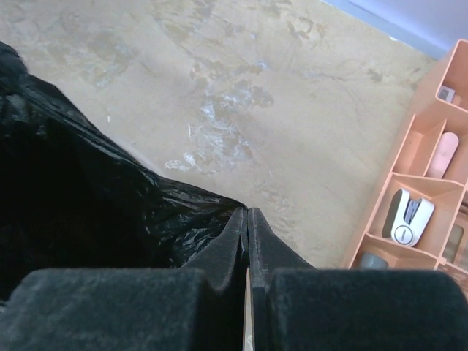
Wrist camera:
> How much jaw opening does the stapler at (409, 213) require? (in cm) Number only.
4.0
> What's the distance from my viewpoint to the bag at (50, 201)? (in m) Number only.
0.211
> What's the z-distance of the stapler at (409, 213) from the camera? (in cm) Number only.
35.2
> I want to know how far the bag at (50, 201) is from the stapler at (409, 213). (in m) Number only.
0.343
